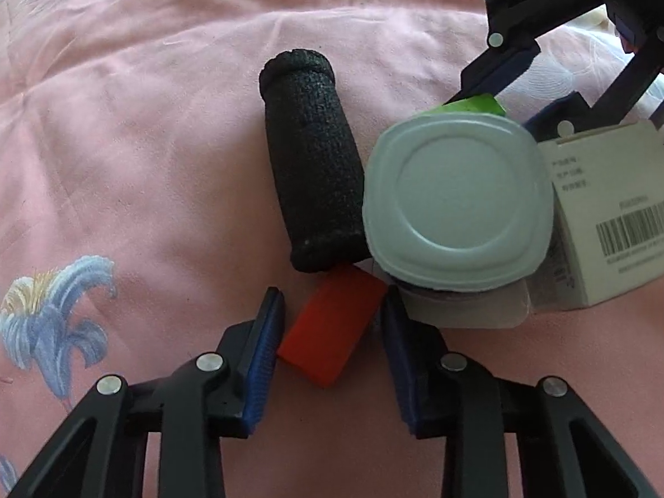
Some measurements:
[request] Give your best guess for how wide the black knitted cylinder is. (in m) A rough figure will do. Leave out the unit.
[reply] 0.03
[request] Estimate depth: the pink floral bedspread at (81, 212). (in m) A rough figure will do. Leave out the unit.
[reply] 0.13
